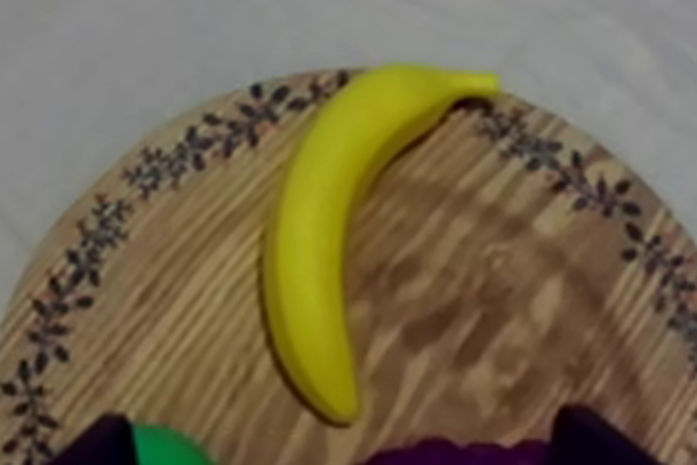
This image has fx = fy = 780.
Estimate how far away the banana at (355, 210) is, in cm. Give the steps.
Real size ≈ 14.5 cm
Edges: (284, 377), (418, 67)
Size in pixels = sqrt((418 - 284)^2 + (377 - 67)^2) = 338 px
Distance from the camera = focal length * real size / size in pixels = 780 * 14.5 / 338 = 33.5 cm
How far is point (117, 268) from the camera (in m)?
0.333
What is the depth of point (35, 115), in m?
0.363
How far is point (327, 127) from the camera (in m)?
0.320
